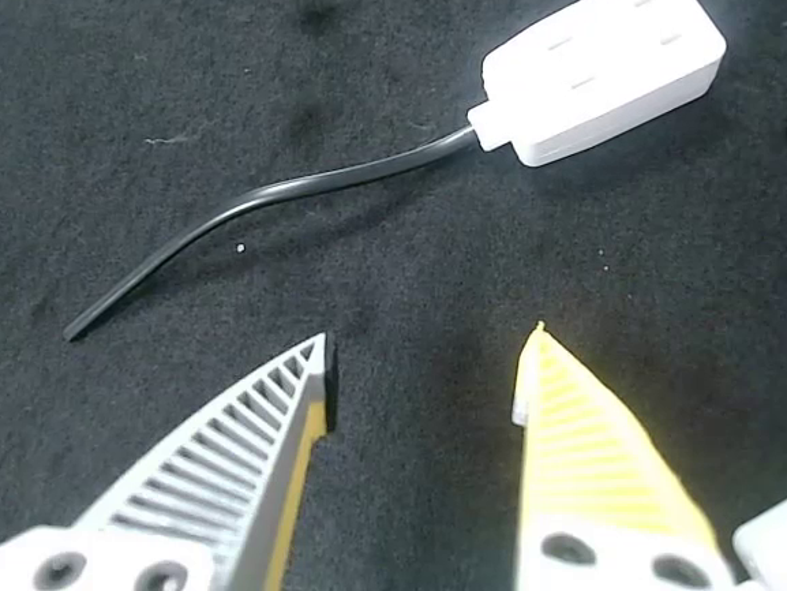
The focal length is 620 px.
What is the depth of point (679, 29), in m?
0.142
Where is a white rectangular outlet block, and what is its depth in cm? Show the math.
Pixel: (602, 62)
Opposite edges: (562, 10), (622, 131)
Apparent size = √((622 - 562)² + (131 - 10)²) = 135 px
Real size ≈ 3.3 cm
Distance = focal length · real size / apparent size = 620 · 3.3 / 135 = 15.2 cm
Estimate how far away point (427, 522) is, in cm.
14.7
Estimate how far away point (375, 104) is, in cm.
18.1
